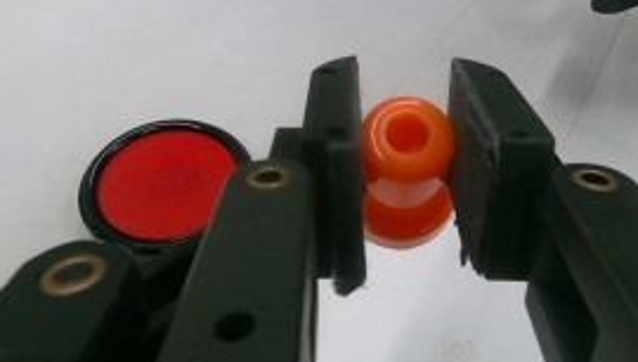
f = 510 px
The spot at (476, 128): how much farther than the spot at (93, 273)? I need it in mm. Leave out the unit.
24
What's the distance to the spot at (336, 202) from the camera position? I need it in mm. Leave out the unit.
82
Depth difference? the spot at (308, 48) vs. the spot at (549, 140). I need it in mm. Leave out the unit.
215
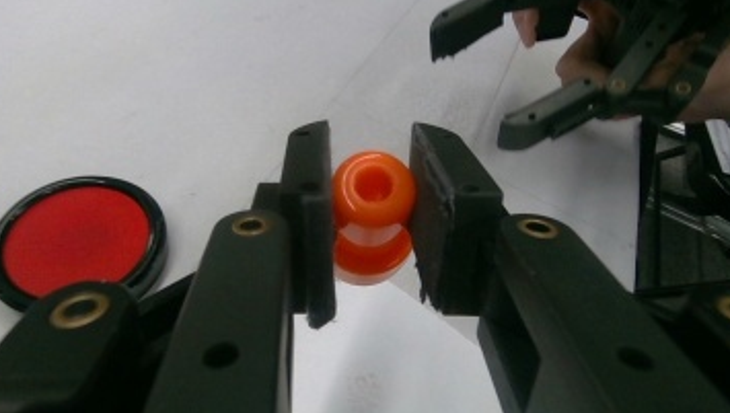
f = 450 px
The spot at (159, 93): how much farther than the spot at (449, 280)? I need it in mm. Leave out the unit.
165
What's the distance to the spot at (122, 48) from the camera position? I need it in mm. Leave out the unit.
271
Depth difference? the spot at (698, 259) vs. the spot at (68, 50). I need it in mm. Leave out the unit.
1013
